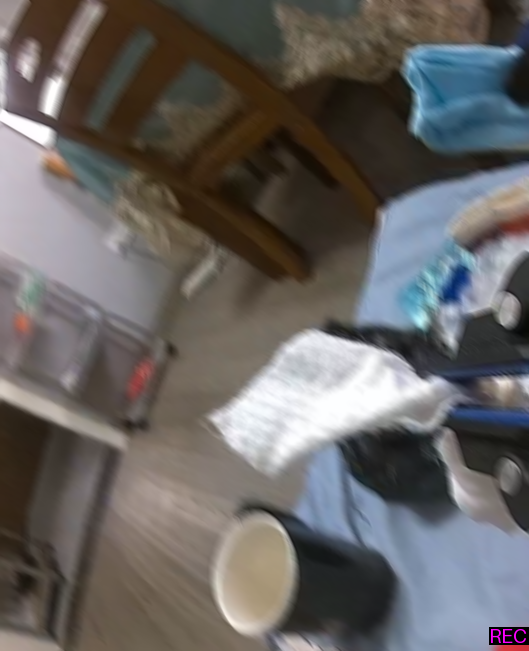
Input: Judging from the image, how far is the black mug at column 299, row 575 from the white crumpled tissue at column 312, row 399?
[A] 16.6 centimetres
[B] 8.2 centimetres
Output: [A] 16.6 centimetres
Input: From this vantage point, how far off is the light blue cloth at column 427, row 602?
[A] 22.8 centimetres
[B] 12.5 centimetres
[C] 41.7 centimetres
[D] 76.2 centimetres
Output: [A] 22.8 centimetres
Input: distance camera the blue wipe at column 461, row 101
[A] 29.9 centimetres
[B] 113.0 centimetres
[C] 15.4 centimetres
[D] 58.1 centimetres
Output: [C] 15.4 centimetres
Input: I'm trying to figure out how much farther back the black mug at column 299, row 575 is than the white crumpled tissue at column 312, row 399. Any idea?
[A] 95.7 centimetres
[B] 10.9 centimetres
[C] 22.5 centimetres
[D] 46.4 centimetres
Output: [B] 10.9 centimetres
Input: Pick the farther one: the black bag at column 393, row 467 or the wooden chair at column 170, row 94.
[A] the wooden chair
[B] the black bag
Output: [A] the wooden chair
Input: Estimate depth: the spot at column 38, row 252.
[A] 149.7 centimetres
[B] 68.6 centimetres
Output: [A] 149.7 centimetres
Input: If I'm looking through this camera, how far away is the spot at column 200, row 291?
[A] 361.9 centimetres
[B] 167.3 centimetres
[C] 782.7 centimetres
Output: [B] 167.3 centimetres
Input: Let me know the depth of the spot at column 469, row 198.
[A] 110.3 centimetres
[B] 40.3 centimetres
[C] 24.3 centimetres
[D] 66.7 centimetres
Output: [B] 40.3 centimetres
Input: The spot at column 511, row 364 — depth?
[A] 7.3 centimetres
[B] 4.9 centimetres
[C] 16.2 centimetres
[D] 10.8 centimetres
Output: [A] 7.3 centimetres
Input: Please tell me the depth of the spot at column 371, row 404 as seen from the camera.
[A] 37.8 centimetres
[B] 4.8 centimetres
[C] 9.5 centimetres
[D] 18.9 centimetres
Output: [C] 9.5 centimetres
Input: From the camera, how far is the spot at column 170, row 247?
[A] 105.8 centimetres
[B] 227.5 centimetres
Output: [A] 105.8 centimetres
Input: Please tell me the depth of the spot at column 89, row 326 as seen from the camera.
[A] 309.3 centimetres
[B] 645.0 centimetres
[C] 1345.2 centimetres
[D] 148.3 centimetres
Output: [D] 148.3 centimetres
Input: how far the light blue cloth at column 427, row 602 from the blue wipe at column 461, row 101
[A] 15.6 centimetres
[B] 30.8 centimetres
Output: [B] 30.8 centimetres
